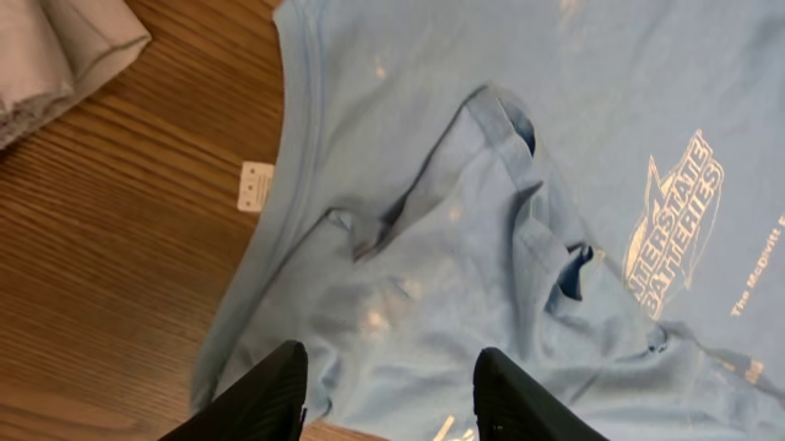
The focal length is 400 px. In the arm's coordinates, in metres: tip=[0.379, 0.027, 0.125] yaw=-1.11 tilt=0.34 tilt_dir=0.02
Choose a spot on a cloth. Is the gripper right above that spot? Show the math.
Cloth: pixel (71, 41)
Going straight down, the gripper lands at: (356, 246)
Error right in the picture ≈ -0.128 m
Error up in the picture ≈ 0.099 m
Picture right, in the arm's axes = (cos(yaw), sin(yaw)) = (cos(-1.11), sin(-1.11)) = (0.445, -0.896)
Picture up, in the arm's axes = (-sin(yaw), cos(yaw)) = (0.896, 0.445)
Move = error right × picture right + error up × picture up = -0.128 × (0.445, -0.896) + 0.099 × (0.896, 0.445) = (0.032, 0.159) m
Target = tip + move = (0.379, 0.027) + (0.032, 0.159) = (0.411, 0.186) m
Length of the move = √(0.032² + 0.159²) = 0.162 m
Lined up (within 0.02 m)? 0.162 ≥ 0.02, so no
